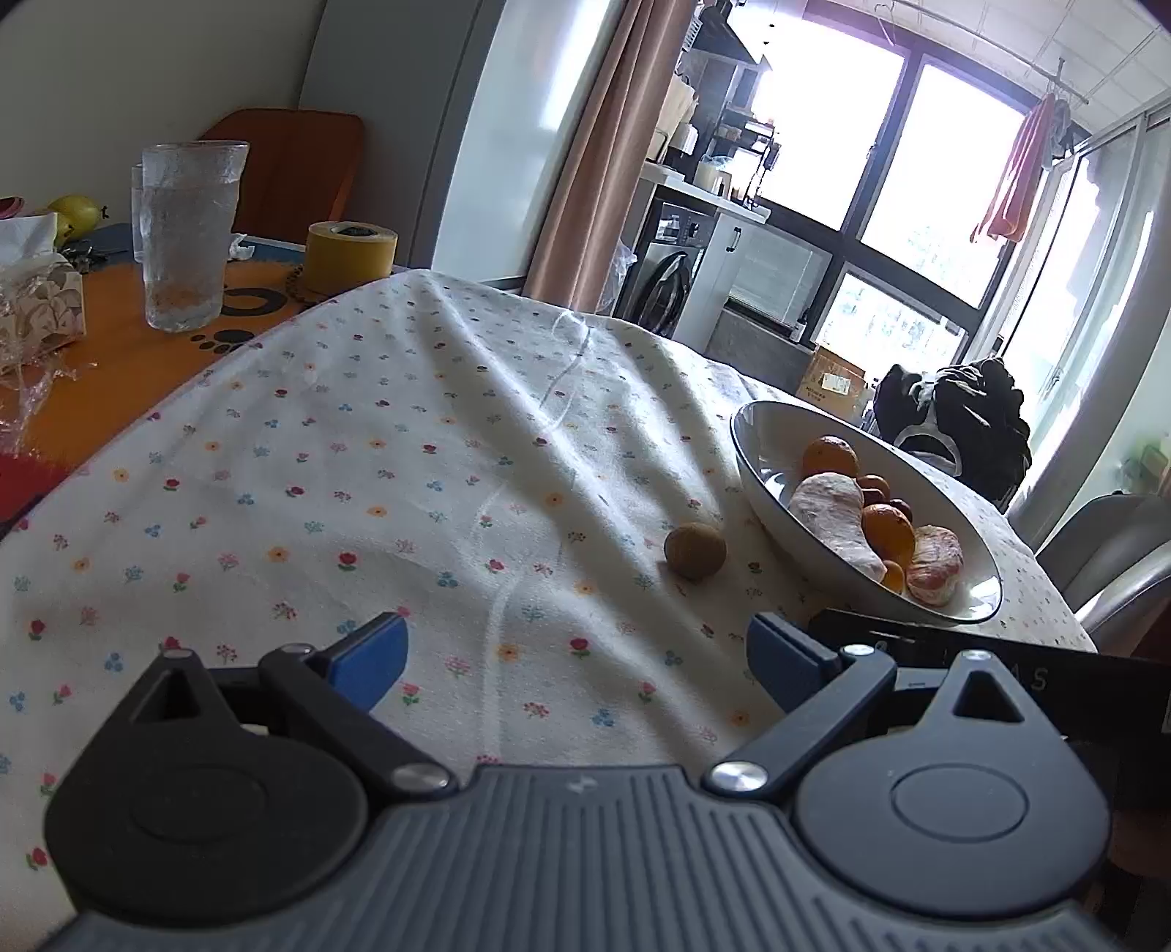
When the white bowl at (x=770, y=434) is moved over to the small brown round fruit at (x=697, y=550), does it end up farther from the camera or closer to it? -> closer
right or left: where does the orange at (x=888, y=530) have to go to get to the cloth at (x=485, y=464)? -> left
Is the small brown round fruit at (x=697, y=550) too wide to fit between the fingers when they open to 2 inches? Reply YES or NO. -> NO
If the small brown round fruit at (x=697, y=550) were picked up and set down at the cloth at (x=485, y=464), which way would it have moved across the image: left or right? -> left
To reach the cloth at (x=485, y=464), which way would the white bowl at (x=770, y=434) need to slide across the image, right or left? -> left
